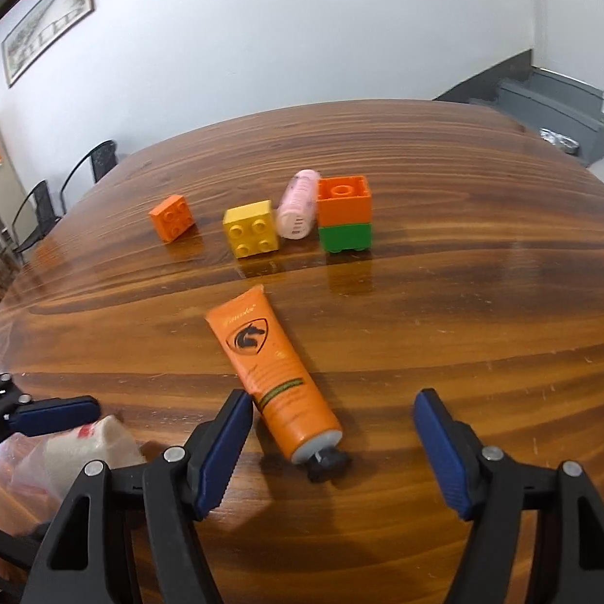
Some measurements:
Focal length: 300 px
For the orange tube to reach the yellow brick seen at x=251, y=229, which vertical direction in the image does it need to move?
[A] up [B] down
A
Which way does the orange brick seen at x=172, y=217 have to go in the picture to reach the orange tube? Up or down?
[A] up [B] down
B
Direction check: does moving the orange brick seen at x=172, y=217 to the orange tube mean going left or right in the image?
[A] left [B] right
B
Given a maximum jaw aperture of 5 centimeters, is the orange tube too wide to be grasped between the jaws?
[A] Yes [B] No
B
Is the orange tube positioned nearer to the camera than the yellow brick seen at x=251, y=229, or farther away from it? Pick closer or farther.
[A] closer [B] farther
A
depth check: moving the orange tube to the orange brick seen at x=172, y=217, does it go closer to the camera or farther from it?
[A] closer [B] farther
B
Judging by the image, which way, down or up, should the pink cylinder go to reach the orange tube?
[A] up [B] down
B
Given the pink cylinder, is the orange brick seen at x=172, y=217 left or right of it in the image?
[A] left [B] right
A
